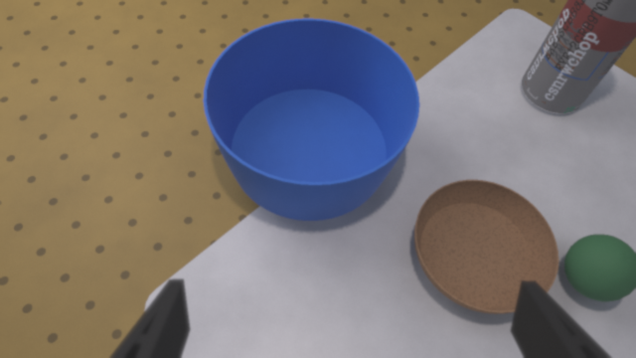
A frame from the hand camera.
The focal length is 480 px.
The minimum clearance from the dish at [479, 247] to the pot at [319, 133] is 0.031 m.
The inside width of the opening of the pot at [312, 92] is 0.137 m.
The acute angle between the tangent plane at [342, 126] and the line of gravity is 90°.
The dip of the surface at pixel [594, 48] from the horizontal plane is 90°.
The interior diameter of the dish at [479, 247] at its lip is 0.091 m.
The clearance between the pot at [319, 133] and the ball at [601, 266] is 0.126 m.
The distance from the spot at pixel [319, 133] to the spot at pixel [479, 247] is 0.144 m.
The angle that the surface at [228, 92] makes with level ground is 81°.
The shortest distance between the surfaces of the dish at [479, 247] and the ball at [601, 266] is 0.007 m.
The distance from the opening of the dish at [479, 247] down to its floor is 0.019 m.
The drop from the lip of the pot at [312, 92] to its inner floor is 0.064 m.
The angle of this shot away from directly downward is 31°.
